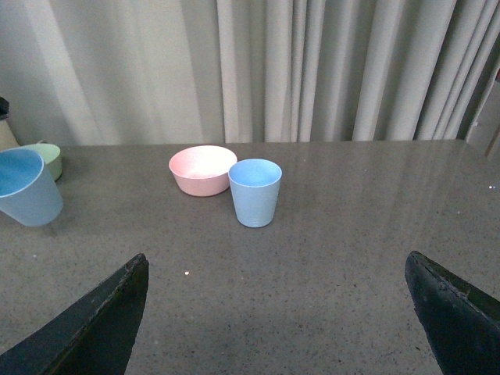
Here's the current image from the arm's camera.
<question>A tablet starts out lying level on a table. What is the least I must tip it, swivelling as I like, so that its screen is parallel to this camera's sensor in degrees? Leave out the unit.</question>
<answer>57</answer>
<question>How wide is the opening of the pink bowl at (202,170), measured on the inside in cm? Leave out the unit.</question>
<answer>10.8</answer>
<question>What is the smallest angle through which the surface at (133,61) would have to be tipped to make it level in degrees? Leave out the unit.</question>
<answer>86</answer>
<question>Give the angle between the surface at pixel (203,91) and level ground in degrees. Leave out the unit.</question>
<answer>86</answer>
